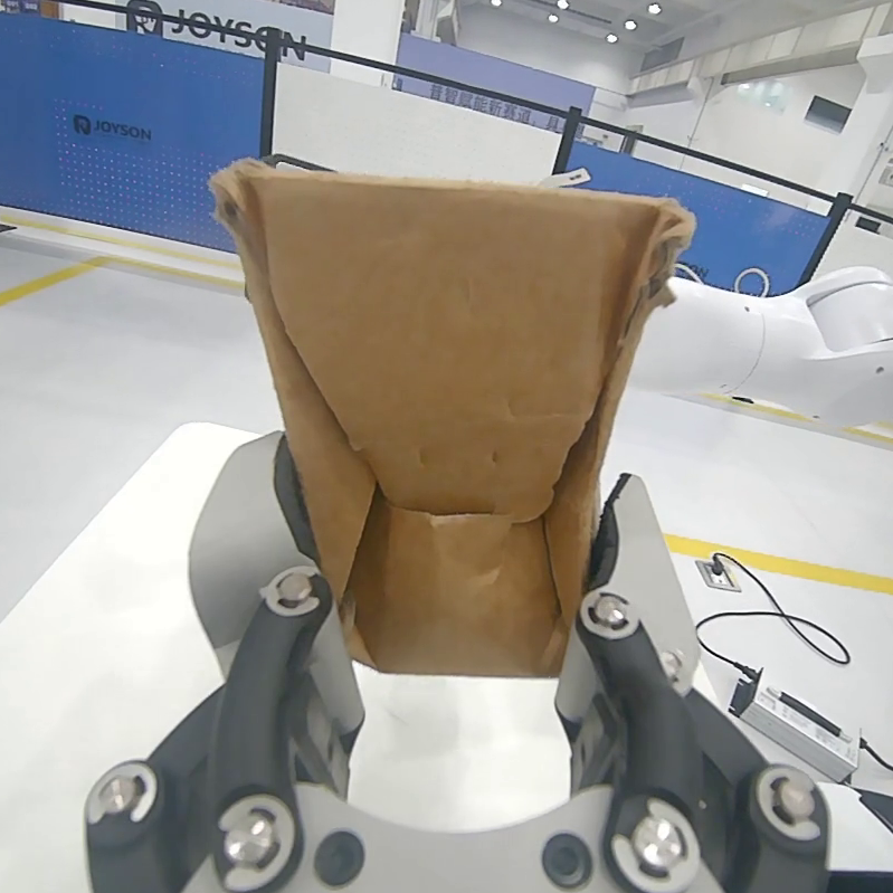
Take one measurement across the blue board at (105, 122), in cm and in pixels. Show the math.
True size: about 92.8 cm
Endpoints: (85, 220), (124, 32)
Size in the image = sqrt((124 - 85)^2 + (220 - 32)^2) = 192 px
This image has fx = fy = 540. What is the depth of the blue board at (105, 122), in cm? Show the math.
Depth = focal length * true size / size in the image = 540 * 92.8 / 192 = 261.0 cm
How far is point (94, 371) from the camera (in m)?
1.810
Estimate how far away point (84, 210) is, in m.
2.747
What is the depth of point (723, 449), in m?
2.531
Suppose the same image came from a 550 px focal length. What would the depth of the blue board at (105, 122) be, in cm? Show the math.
Depth = focal length * true size / size in the image = 550 * 92.8 / 192 = 265.8 cm
